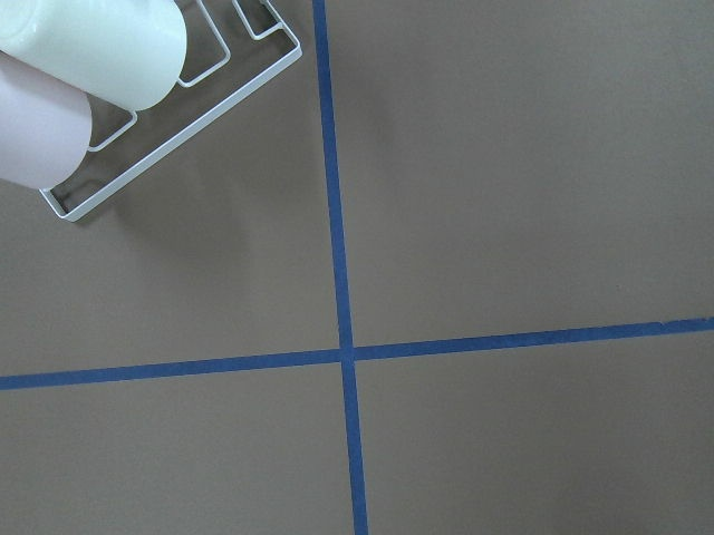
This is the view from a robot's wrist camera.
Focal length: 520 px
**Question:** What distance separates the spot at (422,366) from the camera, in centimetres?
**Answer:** About 38.6 centimetres.

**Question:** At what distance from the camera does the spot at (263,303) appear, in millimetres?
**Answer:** The spot at (263,303) sits about 394 millimetres away.

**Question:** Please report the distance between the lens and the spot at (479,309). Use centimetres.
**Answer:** It's 38.8 centimetres away.

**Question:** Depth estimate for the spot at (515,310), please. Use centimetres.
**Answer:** 38.8 centimetres from the camera.

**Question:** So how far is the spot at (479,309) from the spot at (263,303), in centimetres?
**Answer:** That's roughly 16.2 centimetres.

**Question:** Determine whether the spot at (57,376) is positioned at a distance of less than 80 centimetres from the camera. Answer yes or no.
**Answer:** Yes

